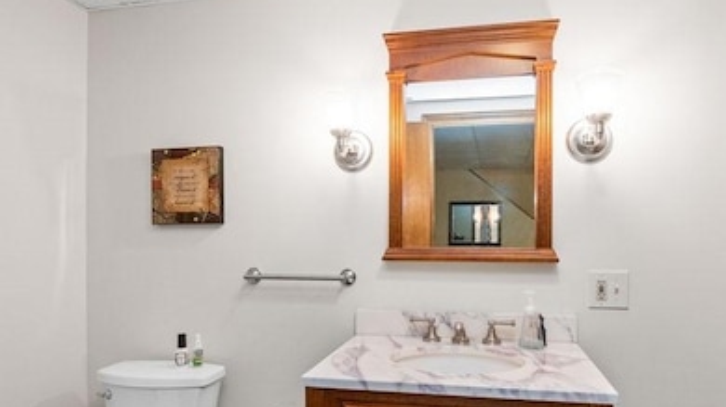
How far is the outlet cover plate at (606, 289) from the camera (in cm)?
163.9
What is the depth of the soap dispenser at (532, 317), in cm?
160.1
